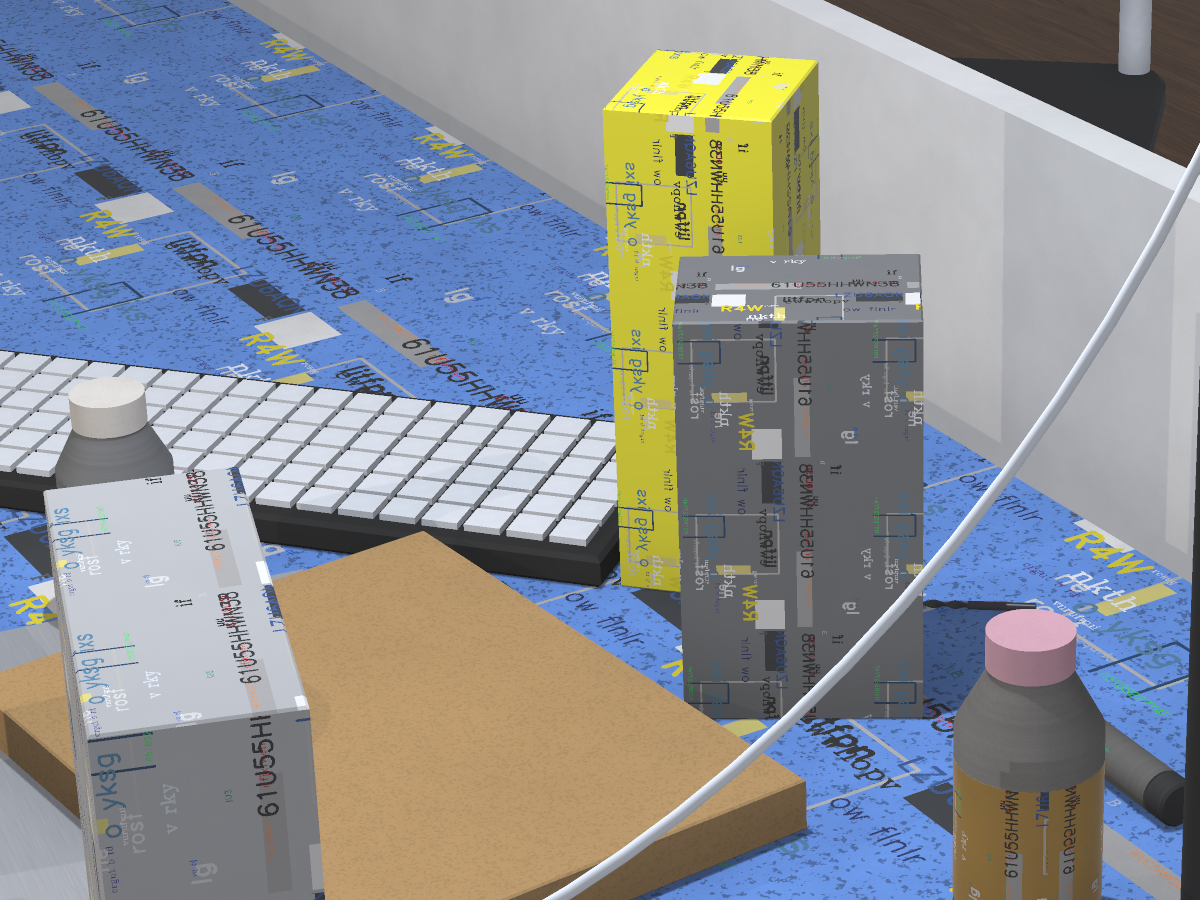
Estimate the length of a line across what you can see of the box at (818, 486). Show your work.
Actual span ≈ 9.0 cm
Endpoints: (677, 488), (922, 485)
Span in pixels = √((922 − 677)² + (488 − 485)²) = 245 px
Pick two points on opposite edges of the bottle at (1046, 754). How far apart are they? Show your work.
Actual span ≈ 5.0 cm
Endpoints: (953, 754), (1104, 755)
Span in pixels = √((1104 − 953)² + (755 − 754)²) = 151 px
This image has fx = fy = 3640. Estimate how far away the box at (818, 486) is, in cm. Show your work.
Distance = focal length × actual span / span in pixels = 3640 × 9.0 / 245 = 133.7 cm
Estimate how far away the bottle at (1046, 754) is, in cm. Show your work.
Distance = focal length × actual span / span in pixels = 3640 × 5.0 / 151 = 120.5 cm
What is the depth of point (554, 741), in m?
1.334
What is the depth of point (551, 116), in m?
1.938
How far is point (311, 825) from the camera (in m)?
0.978
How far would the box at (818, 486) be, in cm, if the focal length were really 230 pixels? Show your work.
Distance = focal length × actual span / span in pixels = 230 × 9.0 / 245 = 8.4 cm
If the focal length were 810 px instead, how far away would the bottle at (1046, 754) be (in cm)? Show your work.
Distance = focal length × actual span / span in pixels = 810 × 5.0 / 151 = 26.8 cm
